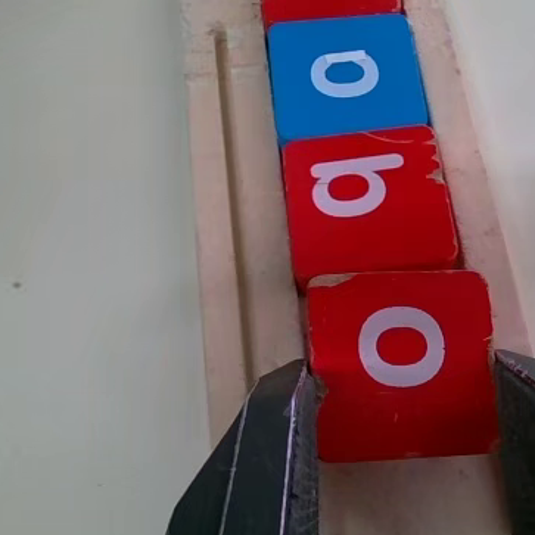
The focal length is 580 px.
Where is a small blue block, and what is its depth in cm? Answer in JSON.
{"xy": [345, 72], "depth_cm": 12.1}
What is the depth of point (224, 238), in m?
0.114
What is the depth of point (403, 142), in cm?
11.5
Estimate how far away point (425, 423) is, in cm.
9.5
